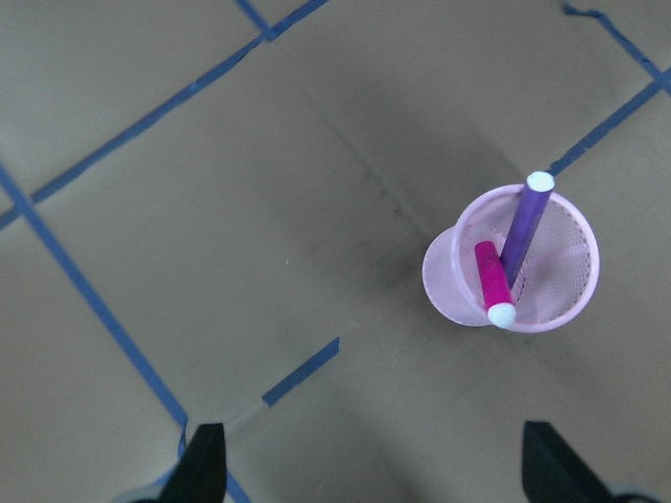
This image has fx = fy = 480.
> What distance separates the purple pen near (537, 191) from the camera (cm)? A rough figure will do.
24 cm
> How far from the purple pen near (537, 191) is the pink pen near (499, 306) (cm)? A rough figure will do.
7 cm
